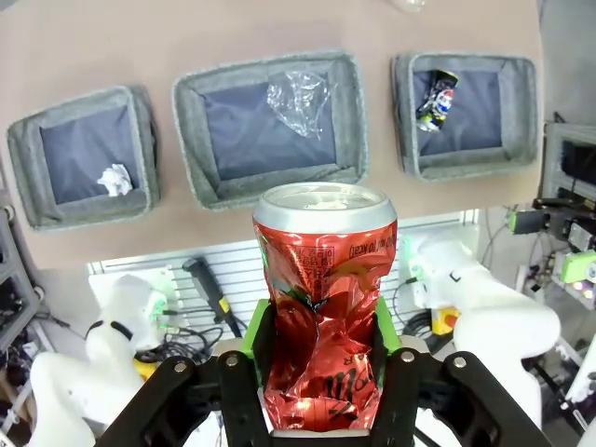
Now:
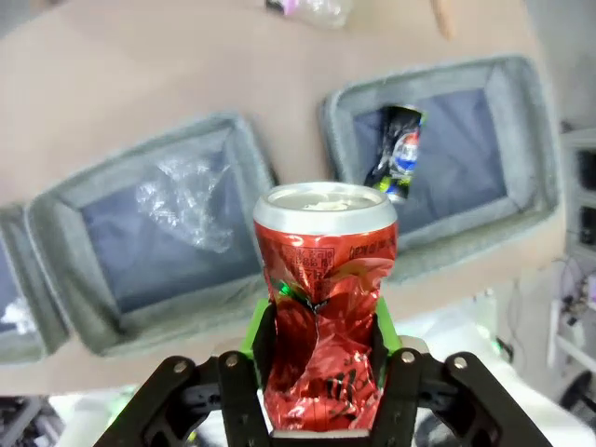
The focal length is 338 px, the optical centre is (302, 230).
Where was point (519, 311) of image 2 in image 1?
[489, 267]
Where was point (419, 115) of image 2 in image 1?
[456, 80]
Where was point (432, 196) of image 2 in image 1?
[453, 135]
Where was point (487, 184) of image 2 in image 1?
[489, 136]
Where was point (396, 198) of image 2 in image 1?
[434, 128]
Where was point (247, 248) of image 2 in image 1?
[329, 143]
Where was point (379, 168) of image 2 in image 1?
[424, 107]
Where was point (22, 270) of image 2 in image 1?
[142, 136]
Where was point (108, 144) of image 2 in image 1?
[236, 52]
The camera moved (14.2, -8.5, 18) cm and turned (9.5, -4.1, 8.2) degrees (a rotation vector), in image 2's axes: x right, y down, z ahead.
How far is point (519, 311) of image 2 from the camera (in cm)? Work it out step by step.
In image 1: (489, 267)
Lens distortion: too large to triangulate
Estimated depth ~ 150.4 cm
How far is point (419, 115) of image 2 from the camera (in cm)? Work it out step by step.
In image 1: (456, 80)
Lens distortion: too large to triangulate
Estimated depth ~ 35.2 cm
